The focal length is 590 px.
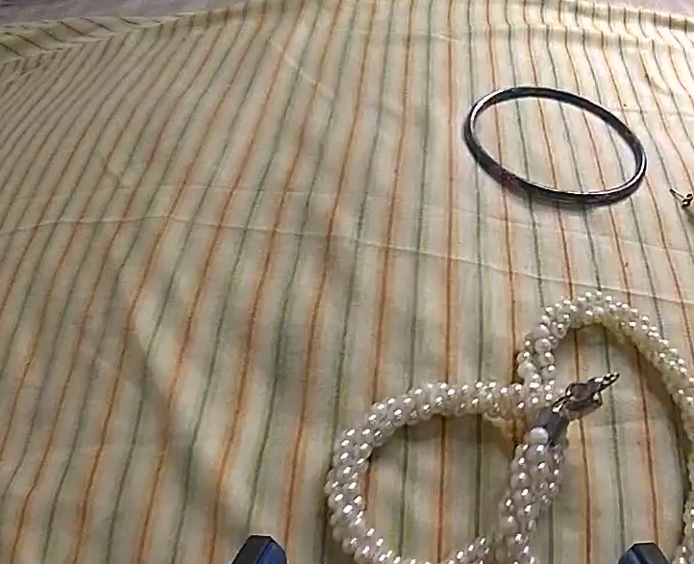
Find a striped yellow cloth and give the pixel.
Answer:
[58, 291]

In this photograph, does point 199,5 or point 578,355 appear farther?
point 199,5

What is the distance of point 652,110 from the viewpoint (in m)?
0.229

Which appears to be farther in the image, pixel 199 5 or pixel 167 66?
pixel 199 5

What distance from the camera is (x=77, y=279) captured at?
0.181m

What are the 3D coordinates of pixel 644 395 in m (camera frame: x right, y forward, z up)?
(0.081, 0.146, -0.029)

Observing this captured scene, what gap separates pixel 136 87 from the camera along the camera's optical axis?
0.807ft

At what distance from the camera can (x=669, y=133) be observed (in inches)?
8.66

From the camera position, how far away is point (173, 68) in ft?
0.831

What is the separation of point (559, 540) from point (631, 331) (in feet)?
0.211

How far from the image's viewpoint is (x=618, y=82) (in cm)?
24.1

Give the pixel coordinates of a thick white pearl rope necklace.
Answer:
(692, 424)

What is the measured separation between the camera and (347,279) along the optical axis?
17.3 cm

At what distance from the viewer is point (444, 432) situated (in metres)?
0.144

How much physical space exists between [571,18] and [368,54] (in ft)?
0.380

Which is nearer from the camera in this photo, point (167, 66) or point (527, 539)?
point (527, 539)

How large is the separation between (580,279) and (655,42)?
0.586ft

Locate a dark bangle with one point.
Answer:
(555, 145)

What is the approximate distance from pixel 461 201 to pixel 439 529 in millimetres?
107

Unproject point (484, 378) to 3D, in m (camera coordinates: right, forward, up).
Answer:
(0.036, 0.151, -0.025)
